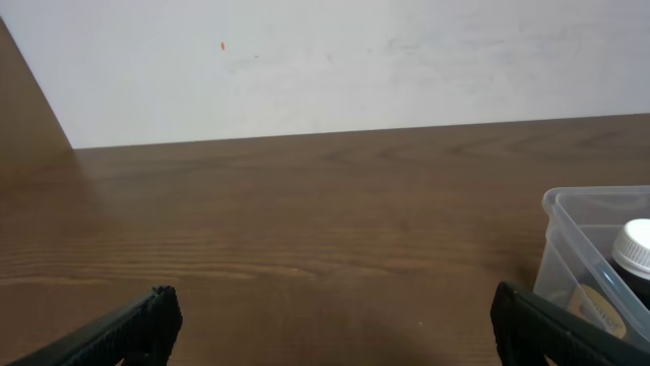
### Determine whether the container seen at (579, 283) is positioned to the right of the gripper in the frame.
yes

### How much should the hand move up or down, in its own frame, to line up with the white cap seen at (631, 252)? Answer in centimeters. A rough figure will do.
Down by 4 cm.

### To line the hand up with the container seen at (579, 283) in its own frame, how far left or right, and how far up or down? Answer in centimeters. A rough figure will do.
Right by 16 cm, then down by 8 cm.

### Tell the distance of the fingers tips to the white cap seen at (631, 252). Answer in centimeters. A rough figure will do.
19 cm.

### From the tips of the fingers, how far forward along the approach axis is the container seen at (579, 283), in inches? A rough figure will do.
4 in.

